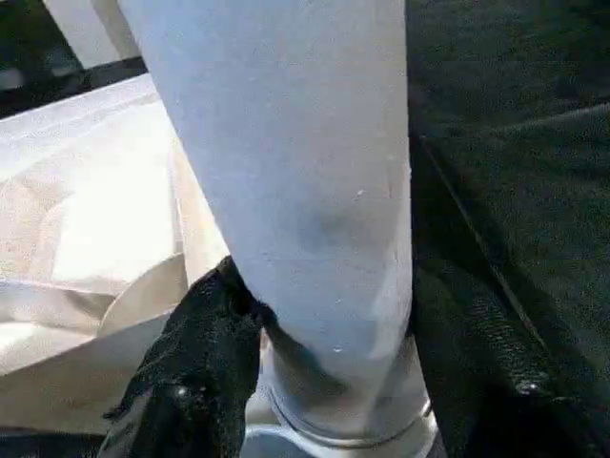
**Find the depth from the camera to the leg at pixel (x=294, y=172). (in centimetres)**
5.9 cm.

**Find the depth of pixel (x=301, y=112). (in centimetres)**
5.4 cm.

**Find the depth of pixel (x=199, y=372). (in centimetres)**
6.8 cm.

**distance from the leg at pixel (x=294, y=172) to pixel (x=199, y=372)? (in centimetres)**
4.0 cm.

